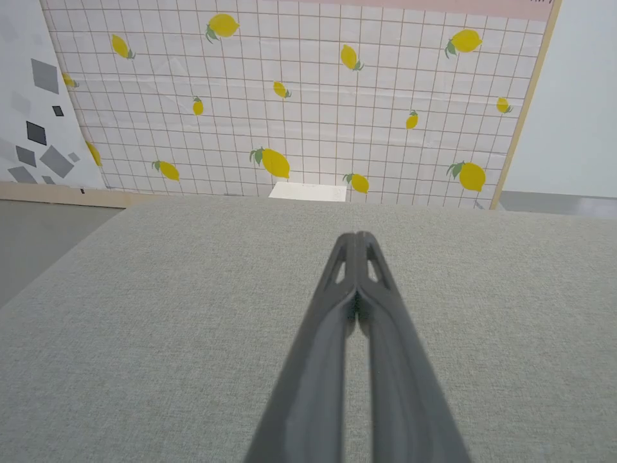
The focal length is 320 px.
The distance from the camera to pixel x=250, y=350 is 10.0 inches.
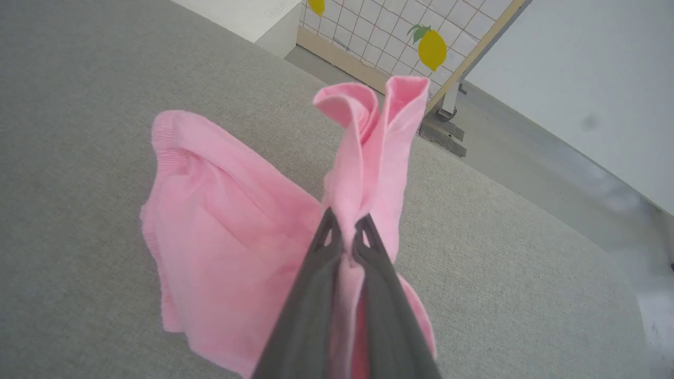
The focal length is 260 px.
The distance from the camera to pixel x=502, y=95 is 33.9 inches.
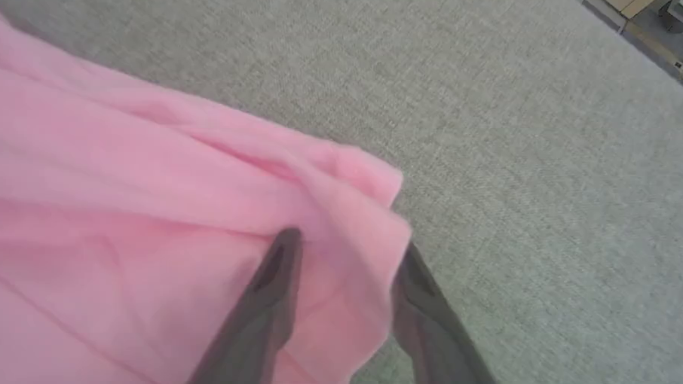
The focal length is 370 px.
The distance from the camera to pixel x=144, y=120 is 4.5 inches.
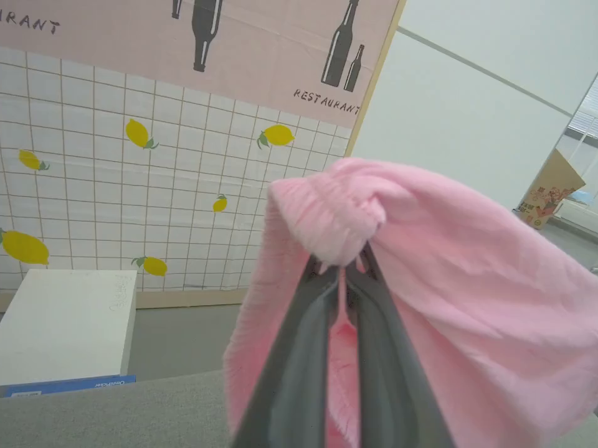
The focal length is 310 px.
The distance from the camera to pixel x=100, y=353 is 24.6 inches.
